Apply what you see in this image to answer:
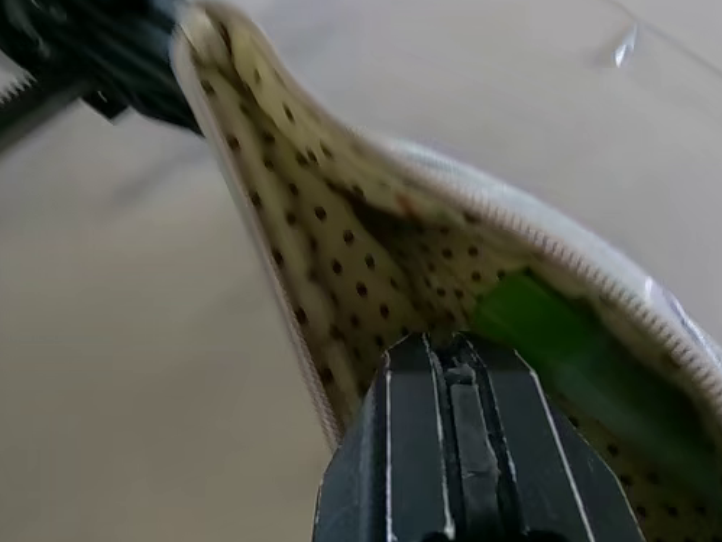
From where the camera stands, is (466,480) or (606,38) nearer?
(466,480)

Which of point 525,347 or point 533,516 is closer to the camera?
point 533,516

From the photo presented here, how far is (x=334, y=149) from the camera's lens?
0.108m

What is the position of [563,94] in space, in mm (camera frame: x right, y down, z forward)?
(90, -79, 255)

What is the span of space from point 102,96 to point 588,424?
0.561ft

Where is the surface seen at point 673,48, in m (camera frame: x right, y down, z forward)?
(0.146, -0.104, 0.264)

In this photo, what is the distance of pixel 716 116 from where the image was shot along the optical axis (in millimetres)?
238

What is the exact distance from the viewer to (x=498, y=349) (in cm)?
8.7

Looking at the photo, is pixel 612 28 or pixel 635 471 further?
pixel 612 28

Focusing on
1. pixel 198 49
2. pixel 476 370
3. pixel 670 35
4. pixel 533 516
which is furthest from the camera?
pixel 670 35

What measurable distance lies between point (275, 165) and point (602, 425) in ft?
0.254

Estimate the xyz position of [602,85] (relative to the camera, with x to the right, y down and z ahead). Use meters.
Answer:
(0.109, -0.083, 0.255)

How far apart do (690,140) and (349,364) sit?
0.195 metres

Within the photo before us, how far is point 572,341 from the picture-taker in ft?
0.274

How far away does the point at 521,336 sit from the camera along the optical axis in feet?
0.288

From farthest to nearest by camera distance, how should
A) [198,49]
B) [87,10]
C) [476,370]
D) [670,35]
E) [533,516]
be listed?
[670,35] → [87,10] → [198,49] → [476,370] → [533,516]

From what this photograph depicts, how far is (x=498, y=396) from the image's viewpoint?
7.1cm

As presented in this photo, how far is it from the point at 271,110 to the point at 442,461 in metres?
0.081

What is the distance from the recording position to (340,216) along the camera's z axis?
11.7 centimetres

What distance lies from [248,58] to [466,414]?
0.271 ft

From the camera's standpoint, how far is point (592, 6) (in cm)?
28.6

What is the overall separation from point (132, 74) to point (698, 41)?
0.815 feet

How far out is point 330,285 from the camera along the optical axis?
4.64 inches
